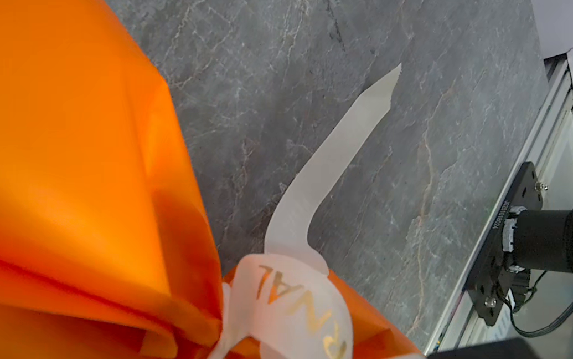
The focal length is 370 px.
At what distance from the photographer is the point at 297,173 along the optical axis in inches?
9.23

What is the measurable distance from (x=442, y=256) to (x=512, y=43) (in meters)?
0.264

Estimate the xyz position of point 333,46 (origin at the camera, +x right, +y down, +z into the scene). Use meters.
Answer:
(0.032, -0.080, 0.259)

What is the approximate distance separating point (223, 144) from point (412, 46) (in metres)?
0.196

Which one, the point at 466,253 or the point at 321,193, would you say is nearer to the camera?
the point at 321,193

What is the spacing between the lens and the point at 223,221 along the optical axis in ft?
0.660

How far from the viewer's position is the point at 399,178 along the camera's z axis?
0.300m

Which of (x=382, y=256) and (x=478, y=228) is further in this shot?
(x=478, y=228)

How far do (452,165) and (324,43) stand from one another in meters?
0.179

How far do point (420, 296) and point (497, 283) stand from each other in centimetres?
13.1

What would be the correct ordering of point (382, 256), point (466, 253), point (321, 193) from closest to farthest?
point (321, 193)
point (382, 256)
point (466, 253)

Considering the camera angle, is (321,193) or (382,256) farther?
(382,256)

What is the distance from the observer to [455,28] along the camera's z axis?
1.188 feet

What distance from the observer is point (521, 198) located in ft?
1.423

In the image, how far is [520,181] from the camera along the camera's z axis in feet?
1.427

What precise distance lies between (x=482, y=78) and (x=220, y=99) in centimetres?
31.1

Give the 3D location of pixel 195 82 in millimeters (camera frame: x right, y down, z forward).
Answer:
(-45, -44, 197)

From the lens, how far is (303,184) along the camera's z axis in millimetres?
236

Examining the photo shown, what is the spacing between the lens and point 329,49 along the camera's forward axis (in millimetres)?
257

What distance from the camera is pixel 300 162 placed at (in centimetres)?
23.7

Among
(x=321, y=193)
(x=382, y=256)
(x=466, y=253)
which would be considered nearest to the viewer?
(x=321, y=193)

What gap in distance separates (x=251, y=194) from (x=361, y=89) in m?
0.118

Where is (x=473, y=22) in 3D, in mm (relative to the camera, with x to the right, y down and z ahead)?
(187, -143, 384)
